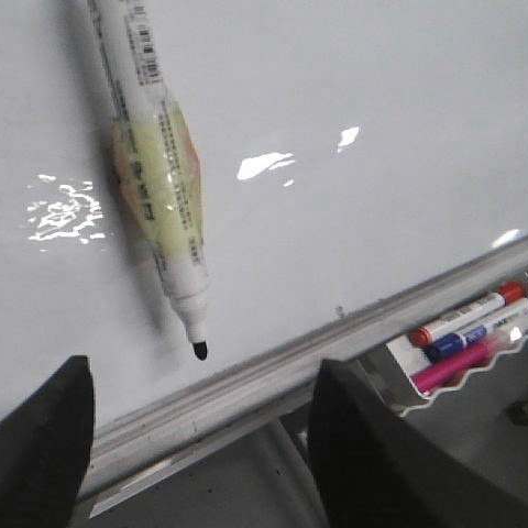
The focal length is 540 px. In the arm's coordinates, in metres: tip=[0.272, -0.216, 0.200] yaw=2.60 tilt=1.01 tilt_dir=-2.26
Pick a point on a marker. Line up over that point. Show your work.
Marker: at (156, 162)
Going straight down, the gripper lands at: (130, 496)
Offset right in the image ≈ -0.014 m (measured parallel to the ground, though from here the point appears right of the landing spot)
Offset up in the image ≈ 0.073 m
Image right, in the arm's axes = (cos(yaw), sin(yaw)) = (cos(2.60), sin(2.60)) = (-0.857, 0.516)
Image up, in the arm's axes = (-sin(yaw), cos(yaw)) = (-0.516, -0.857)
Move = offset right × image right + offset up × image up = -0.014 × (-0.857, 0.516) + 0.073 × (-0.516, -0.857) = (-0.026, -0.070) m
Goal = tip + move = (0.272, -0.216) + (-0.026, -0.070) = (0.246, -0.286) m
Distance to move = √((-0.026)² + (-0.070)²) = 0.075 m
Lined up before moving (within 0.02 m)? 0.075 ≥ 0.02, so no
